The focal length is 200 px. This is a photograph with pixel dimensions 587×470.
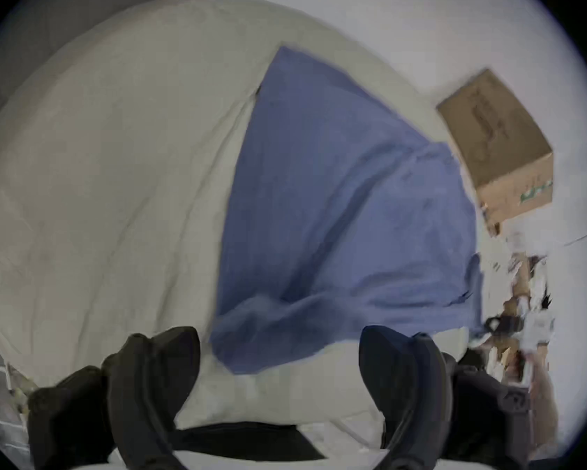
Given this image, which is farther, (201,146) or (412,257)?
(412,257)

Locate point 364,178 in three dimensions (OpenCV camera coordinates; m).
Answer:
(0.079, -0.063, 0.208)

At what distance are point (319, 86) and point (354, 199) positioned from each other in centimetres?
17.4

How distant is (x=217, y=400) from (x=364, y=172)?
26.0 cm

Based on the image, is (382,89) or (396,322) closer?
(396,322)

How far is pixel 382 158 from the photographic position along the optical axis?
0.759 feet

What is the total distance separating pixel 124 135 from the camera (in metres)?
0.112

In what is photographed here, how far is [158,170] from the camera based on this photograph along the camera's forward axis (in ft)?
0.402

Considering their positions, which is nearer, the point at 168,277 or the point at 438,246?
the point at 168,277

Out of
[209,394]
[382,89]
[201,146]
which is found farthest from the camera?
[382,89]

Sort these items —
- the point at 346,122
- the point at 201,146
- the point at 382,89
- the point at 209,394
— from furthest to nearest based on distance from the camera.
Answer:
the point at 382,89, the point at 346,122, the point at 201,146, the point at 209,394

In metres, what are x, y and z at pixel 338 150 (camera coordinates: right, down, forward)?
(0.050, -0.093, 0.203)

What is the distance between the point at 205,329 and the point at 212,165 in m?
0.127

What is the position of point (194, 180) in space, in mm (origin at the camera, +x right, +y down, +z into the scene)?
(-74, -42, 134)

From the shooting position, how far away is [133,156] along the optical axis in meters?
0.114

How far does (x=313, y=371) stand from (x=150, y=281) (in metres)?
0.150

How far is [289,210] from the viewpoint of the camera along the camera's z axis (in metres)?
0.169

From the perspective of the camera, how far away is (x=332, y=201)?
7.34 inches

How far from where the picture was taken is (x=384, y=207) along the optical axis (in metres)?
0.210

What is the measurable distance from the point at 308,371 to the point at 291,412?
42mm

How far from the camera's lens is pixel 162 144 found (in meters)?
0.126

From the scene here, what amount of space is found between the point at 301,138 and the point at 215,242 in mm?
132

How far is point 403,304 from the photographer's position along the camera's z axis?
0.630ft
